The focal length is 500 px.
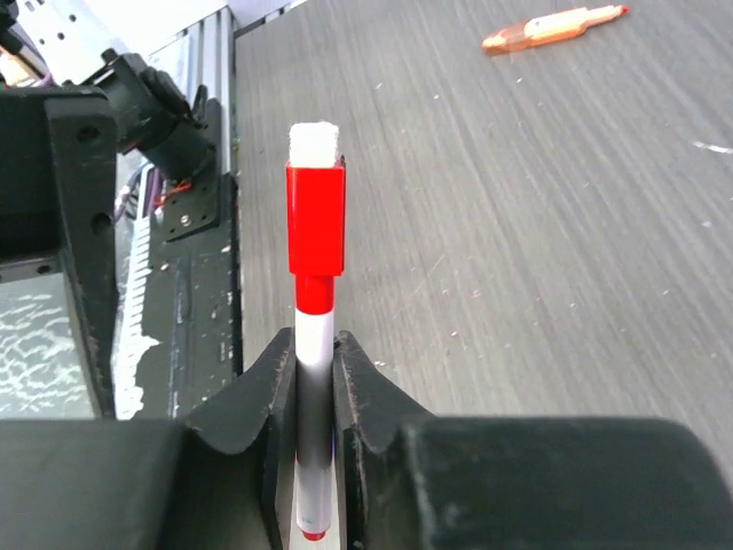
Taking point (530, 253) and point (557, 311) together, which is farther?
point (530, 253)

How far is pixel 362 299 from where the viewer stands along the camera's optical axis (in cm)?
39.4

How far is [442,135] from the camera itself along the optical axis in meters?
0.446

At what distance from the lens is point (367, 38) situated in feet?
1.815

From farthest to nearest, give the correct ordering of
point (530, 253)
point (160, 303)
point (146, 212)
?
1. point (146, 212)
2. point (160, 303)
3. point (530, 253)

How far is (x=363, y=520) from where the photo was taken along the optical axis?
2.25 inches

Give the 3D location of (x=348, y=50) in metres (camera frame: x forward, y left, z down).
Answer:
(0.556, 0.021, -0.251)

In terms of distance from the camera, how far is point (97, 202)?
17.1cm

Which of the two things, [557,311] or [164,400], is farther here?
[164,400]

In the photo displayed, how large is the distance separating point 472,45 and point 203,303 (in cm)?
35.5

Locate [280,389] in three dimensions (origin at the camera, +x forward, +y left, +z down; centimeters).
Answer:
(9.7, 1.7, 2.3)

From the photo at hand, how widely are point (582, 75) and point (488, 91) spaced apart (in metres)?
0.074

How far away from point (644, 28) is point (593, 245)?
208 mm

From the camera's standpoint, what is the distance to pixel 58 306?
20.62 inches

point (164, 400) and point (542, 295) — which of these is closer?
point (542, 295)

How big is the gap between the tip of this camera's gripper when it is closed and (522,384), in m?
0.215

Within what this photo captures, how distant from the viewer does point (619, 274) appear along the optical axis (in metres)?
0.335

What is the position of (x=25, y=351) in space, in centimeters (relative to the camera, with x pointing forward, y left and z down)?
(51.0, 37.5, 8.4)

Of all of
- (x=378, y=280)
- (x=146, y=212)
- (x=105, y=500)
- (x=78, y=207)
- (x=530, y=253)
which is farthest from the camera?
(x=146, y=212)

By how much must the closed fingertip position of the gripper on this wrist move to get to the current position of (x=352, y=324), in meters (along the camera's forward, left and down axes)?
(0.239, -0.004, 0.019)

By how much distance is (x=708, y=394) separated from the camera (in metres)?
0.287

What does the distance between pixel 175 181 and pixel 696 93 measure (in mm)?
472

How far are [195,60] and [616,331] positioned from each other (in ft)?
2.050

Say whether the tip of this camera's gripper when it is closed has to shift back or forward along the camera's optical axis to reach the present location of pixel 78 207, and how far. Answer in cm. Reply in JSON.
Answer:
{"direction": "forward", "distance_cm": 1.9}

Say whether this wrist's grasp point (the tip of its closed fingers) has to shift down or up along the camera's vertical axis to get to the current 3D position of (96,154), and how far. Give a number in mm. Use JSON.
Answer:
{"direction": "up", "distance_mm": 62}

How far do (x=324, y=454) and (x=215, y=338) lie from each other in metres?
0.333

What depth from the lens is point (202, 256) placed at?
0.481 meters
